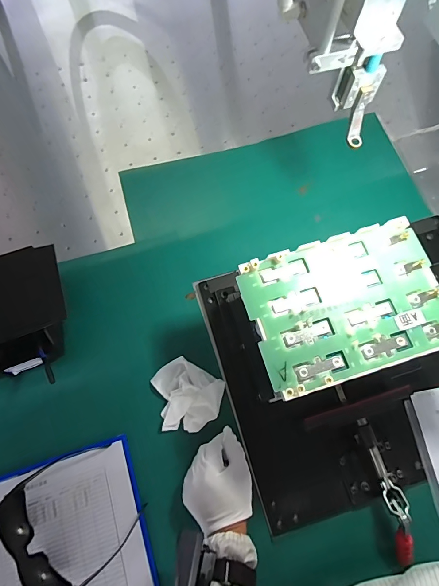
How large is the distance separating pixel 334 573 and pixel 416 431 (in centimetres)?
23.3

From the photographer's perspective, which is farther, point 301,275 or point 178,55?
point 178,55

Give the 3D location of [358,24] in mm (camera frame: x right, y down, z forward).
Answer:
(145, -282, 357)

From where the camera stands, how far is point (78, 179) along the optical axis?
2.274 ft

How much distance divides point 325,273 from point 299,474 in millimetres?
304

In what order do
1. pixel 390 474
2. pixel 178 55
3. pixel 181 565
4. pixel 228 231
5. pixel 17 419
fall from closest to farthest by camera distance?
1. pixel 181 565
2. pixel 390 474
3. pixel 17 419
4. pixel 228 231
5. pixel 178 55

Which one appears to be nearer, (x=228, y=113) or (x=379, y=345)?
(x=379, y=345)

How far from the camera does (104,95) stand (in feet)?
2.486

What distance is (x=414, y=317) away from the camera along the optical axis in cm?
42.7

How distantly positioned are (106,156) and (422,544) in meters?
0.840

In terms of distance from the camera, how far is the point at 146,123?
735 mm

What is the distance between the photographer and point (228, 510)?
17.98 inches

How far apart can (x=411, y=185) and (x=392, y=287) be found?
1.135 feet

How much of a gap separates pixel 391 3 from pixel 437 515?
0.649 meters

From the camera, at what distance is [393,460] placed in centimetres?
51.8

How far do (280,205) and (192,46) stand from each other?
0.435m

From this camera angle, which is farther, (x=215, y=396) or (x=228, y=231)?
(x=228, y=231)

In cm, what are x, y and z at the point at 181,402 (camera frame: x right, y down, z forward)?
(-5.8, 16.8, 54.1)

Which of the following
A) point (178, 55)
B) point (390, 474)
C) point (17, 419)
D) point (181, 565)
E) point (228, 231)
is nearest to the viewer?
point (181, 565)

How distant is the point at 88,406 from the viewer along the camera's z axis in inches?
22.06

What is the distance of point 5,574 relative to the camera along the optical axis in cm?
47.9

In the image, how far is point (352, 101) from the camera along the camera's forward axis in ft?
1.410

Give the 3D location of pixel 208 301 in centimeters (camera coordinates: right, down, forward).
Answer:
(-1.9, 1.4, 60.5)
